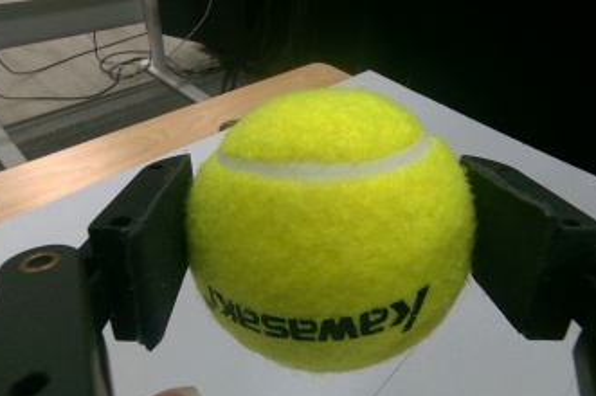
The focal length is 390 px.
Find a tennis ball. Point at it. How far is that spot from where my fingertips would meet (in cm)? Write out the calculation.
Where the fingertips would meet: at (316, 199), depth ~ 10.8 cm
Tennis ball: at (332, 209), depth ~ 7.8 cm
Ahead = object depth - fingertip depth = 7.8 - 10.8 = -3.0 cm
Right of the fingertips ~ 0.2 cm
Down from the fingertips ~ 0.3 cm
Straight-line distance = sqrt(ahead**2 + right**2 + down**2) = sqrt((-3.0)**2 + 0.2**2 + 0.3**2) = 3.0 cm
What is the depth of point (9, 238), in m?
0.307
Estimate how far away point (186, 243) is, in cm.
10.2
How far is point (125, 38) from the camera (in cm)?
216.4
